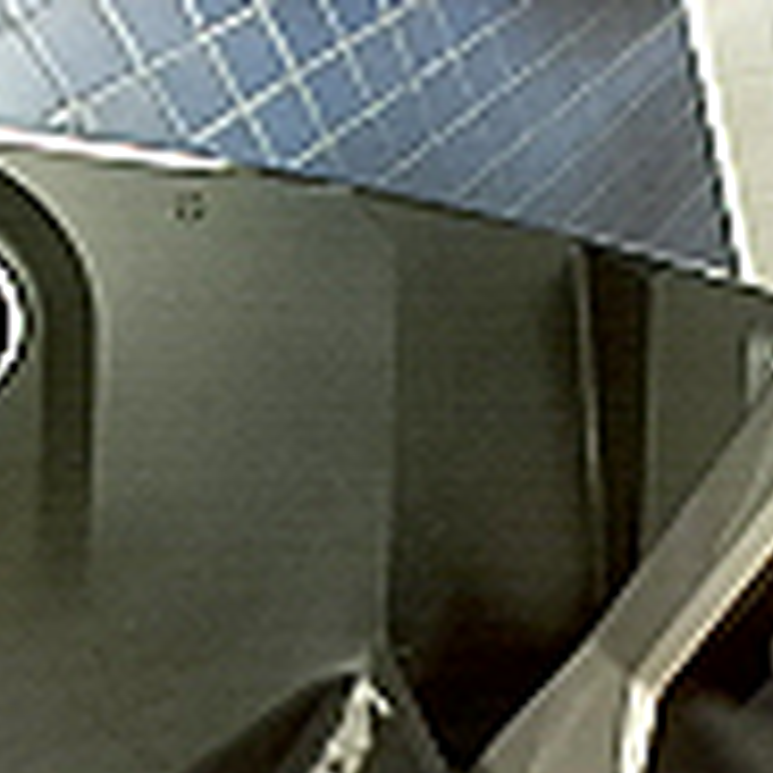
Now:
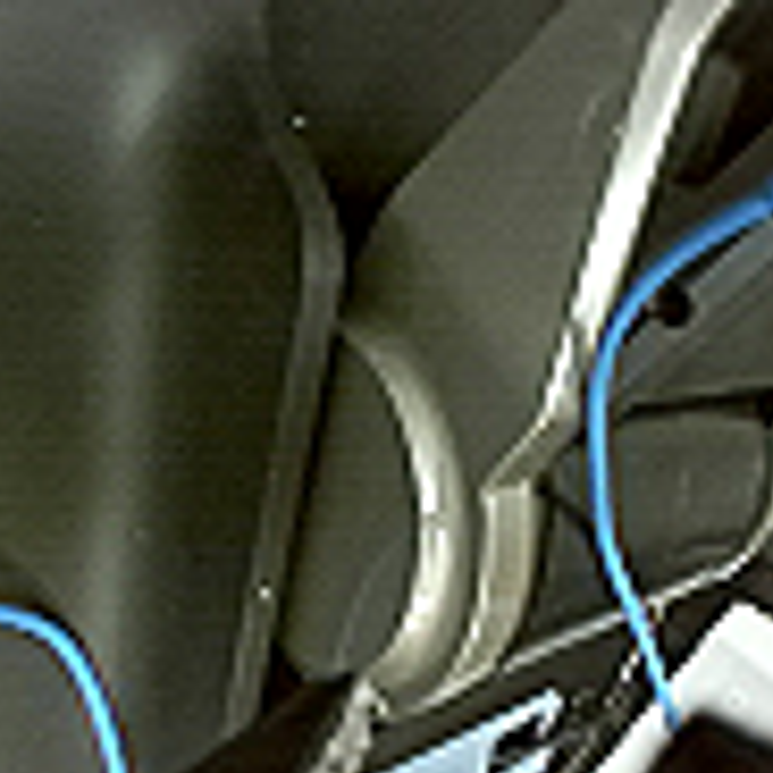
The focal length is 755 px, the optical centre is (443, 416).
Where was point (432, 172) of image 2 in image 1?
[508, 743]
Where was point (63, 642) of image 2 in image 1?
out of view
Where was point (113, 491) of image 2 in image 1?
out of view
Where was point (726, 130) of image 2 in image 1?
[678, 734]
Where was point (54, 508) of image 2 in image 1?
out of view
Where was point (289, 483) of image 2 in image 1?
out of view
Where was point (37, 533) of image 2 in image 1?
out of view
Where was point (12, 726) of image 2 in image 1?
out of view
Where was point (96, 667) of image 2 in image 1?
out of view
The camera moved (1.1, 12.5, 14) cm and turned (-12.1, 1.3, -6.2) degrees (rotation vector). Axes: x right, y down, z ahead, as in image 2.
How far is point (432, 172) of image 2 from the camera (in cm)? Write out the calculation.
Match in image 1: (508, 743)
Lens distortion: small
With the camera's turn undone = (508, 743) rotated by (12.1, -1.3, 6.2) degrees = (462, 571)
Disparity in y = 571 - 172 = 399 px
Pixels from centre = 571 - 416 = 155 px
Depth = (focal length * move down - pixels from centre * move ahead) / disparity = (755 * 12.5 - 155 * 14) / 399 = (9437.5 - 2170) / 399 = 7267.5 / 399 = 18.2 cm
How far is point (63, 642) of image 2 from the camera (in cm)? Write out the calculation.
Match in image 1: out of view, so can't triangulate
Estimated depth ~ 20.5 cm
